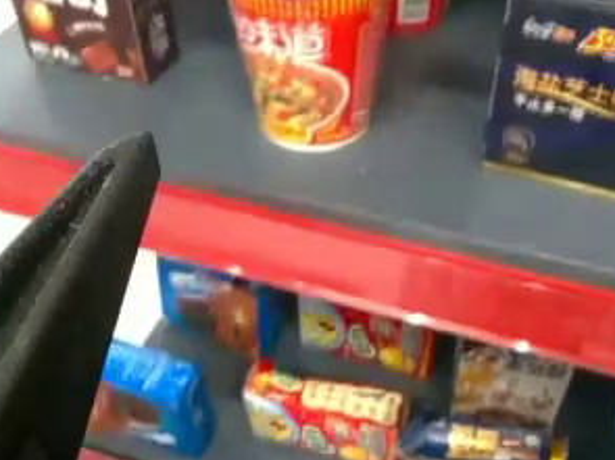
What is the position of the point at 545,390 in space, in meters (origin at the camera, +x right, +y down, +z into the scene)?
(0.223, 0.150, 0.639)

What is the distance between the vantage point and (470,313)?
0.338 m

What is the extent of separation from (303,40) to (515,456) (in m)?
0.362

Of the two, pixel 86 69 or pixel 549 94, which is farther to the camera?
pixel 86 69

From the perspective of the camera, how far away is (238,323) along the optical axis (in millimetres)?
716

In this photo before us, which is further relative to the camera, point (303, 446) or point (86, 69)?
point (303, 446)

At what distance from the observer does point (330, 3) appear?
31.2 centimetres

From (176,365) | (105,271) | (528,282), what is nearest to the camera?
(105,271)

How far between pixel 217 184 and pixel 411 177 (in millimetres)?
102

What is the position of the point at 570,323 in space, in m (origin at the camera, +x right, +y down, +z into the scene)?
(0.125, 0.045, 0.322)

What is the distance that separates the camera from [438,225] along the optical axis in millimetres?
337

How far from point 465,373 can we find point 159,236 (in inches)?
14.51

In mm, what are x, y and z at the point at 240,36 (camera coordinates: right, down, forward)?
(-33, -97, 347)

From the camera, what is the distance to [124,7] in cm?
39.4

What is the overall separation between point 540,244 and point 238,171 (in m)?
0.160

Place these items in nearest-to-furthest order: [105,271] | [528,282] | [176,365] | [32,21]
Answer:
[105,271] → [528,282] → [32,21] → [176,365]

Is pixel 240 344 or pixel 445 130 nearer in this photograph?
pixel 445 130

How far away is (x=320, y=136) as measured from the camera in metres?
0.376

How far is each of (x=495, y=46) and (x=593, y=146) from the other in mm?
146

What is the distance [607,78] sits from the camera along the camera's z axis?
0.305 meters

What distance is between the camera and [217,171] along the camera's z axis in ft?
1.224

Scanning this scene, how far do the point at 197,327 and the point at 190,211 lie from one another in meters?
0.406

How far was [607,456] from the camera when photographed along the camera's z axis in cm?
66.8
